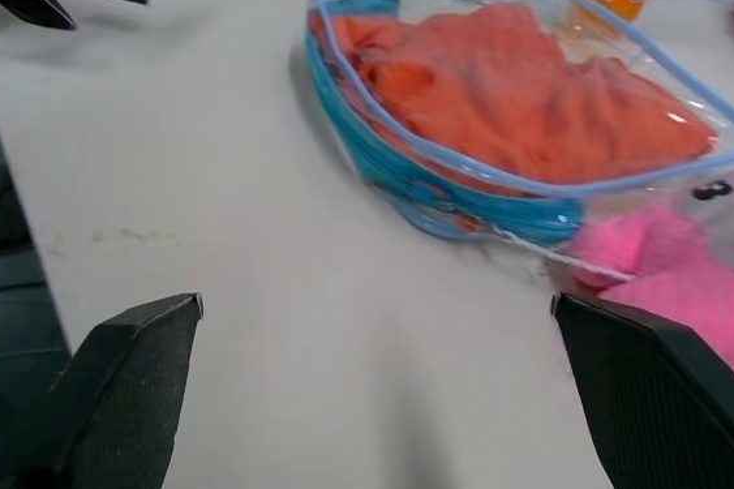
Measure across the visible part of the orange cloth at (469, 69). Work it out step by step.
Actual span ≈ 21.1 cm
Edge pixels: (342, 16), (685, 160)
Apparent span = √((685 - 342)² + (160 - 16)²) = 372 px
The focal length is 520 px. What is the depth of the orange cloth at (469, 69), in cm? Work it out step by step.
Depth = focal length × actual span / apparent span = 520 × 21.1 / 372 = 29.5 cm
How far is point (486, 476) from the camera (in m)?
0.15
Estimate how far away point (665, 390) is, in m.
0.07
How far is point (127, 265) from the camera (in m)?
0.20
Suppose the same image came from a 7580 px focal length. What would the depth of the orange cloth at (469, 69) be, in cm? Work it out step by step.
Depth = focal length × actual span / apparent span = 7580 × 21.1 / 372 = 429.9 cm
